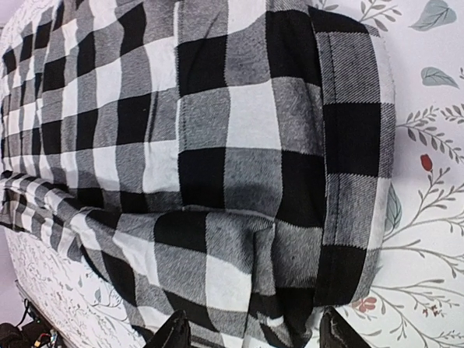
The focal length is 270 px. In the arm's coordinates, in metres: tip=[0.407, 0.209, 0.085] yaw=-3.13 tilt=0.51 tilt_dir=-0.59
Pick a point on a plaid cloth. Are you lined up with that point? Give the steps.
Plaid cloth: pixel (198, 145)
Going straight down, the gripper lands at: (295, 262)
Error right in the picture ~ -0.069 m
Error up in the picture ~ 0.066 m
Picture right, in the arm's axes = (cos(yaw), sin(yaw)) = (cos(-3.13), sin(-3.13)) = (-1.000, -0.012)
Picture up, in the arm's axes = (-sin(yaw), cos(yaw)) = (0.012, -1.000)
Move = error right * picture right + error up * picture up = -0.069 * (-1.000, -0.012) + 0.066 * (0.012, -1.000) = (0.070, -0.065) m
Goal = tip + move = (0.407, 0.209) + (0.070, -0.065) = (0.477, 0.144) m
Length of the move = sqrt(0.070**2 + (-0.065)**2) = 0.096 m
Lined up (within 0.02 m)? 0.096 >= 0.02, so no
